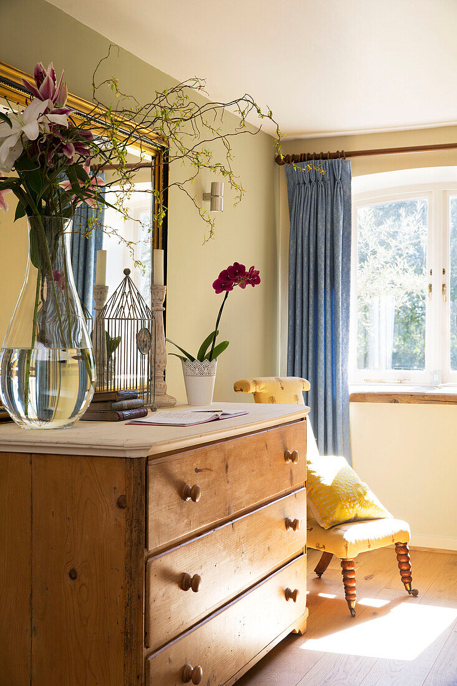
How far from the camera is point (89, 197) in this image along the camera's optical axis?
1.77 meters

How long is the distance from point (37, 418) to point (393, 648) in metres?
1.67

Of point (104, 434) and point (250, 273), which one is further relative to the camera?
point (250, 273)

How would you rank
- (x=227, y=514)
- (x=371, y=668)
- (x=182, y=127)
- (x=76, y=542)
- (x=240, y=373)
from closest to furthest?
(x=76, y=542)
(x=227, y=514)
(x=371, y=668)
(x=182, y=127)
(x=240, y=373)

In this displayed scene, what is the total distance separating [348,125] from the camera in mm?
3865

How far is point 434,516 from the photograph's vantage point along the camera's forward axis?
3.89m

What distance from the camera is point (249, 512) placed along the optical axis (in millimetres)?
2102

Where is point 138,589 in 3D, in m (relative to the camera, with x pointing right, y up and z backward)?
(-0.20, -0.56, -1.52)

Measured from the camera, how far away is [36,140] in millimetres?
1636

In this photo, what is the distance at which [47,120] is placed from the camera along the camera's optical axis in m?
1.58

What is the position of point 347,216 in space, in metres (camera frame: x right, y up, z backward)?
(0.71, 0.75, -4.01)

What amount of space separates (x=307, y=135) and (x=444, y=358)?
1.59 m

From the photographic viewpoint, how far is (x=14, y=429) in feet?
5.75

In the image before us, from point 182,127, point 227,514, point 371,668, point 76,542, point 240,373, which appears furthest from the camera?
point 240,373

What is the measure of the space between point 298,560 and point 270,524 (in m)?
0.36

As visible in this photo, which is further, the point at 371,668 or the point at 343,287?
the point at 343,287

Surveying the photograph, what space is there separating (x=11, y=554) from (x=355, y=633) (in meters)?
1.58

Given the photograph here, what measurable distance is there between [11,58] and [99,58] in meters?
0.53

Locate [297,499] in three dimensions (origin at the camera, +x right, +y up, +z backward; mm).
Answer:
(257, -583, -2494)

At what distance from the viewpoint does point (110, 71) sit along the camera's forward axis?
2656 mm

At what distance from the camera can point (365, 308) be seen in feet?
14.0

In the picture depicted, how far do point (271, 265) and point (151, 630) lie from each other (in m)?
2.89

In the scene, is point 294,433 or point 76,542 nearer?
point 76,542
